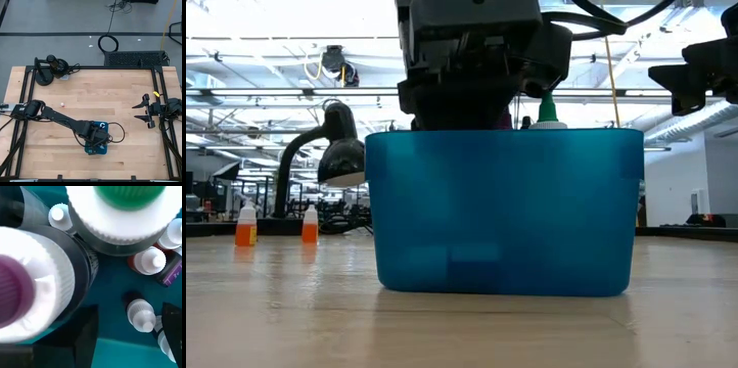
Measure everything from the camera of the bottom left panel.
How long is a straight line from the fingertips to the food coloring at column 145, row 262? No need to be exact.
It's 4 cm.
